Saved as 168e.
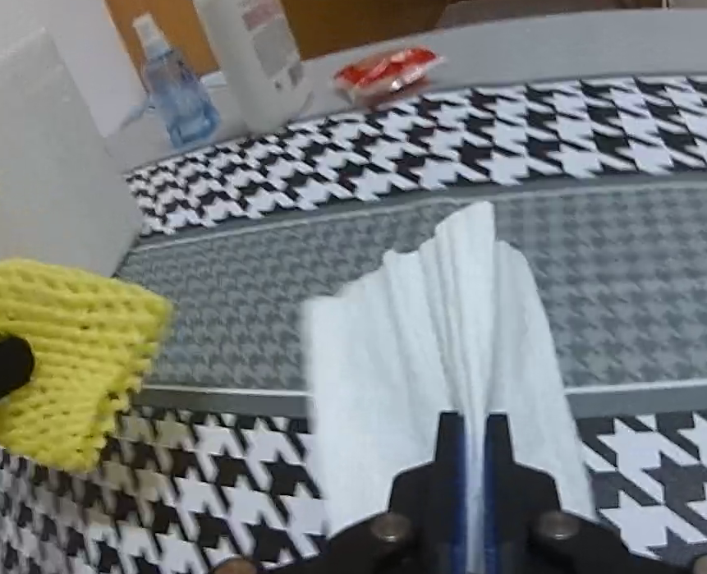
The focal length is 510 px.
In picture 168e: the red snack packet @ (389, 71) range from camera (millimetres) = 332
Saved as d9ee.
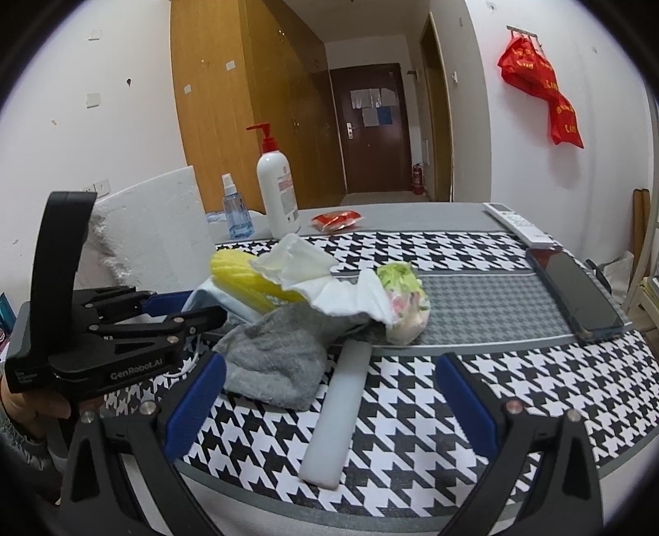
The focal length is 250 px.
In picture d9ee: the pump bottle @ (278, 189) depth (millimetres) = 379
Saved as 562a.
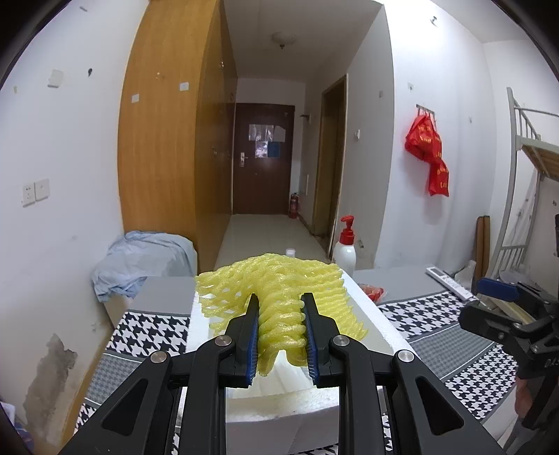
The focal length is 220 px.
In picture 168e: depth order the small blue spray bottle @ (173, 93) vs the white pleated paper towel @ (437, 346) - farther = small blue spray bottle
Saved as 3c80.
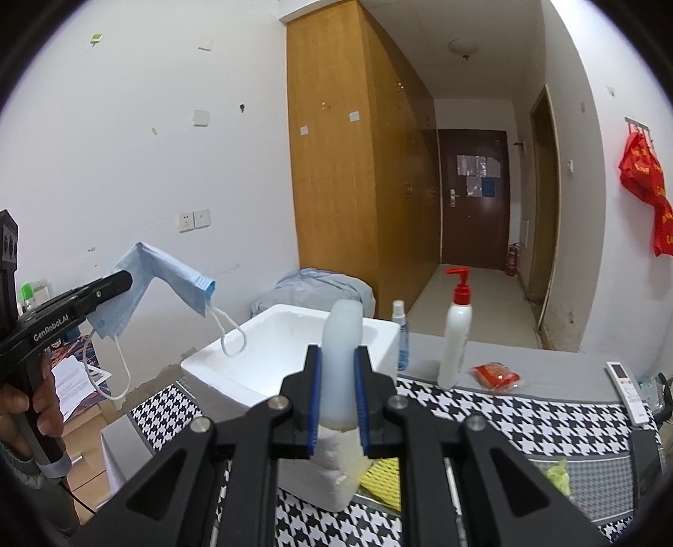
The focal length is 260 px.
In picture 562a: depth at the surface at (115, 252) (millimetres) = 1052
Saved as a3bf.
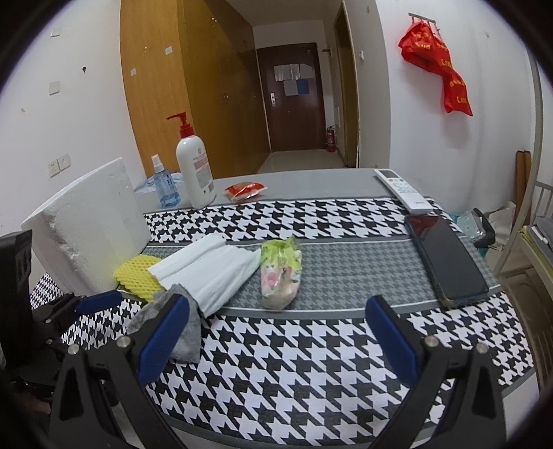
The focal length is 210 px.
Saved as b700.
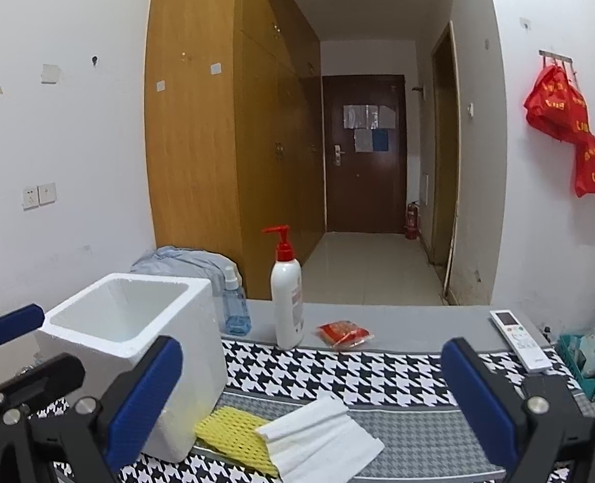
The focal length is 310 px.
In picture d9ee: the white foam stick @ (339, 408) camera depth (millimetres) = 141
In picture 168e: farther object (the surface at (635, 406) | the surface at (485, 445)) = surface at (635, 406)
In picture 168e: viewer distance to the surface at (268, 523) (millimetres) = 148
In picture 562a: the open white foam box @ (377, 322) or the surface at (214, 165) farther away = surface at (214, 165)
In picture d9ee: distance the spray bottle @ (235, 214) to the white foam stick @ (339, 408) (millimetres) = 412
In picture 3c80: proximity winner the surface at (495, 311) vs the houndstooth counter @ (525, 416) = houndstooth counter @ (525, 416)
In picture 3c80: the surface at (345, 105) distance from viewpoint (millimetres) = 1254
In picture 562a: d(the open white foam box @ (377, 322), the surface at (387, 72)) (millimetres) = 1707
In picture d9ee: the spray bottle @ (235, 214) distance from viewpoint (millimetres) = 446
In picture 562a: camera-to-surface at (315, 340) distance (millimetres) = 77
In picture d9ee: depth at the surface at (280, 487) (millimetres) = 104
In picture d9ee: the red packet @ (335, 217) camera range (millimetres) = 400
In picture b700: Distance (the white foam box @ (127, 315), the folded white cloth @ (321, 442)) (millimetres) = 317
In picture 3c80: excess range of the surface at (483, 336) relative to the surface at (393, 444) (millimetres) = 1734
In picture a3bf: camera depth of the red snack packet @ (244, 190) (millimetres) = 394
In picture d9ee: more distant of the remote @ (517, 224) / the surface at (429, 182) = surface at (429, 182)
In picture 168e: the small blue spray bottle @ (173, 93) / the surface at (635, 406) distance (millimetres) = 429
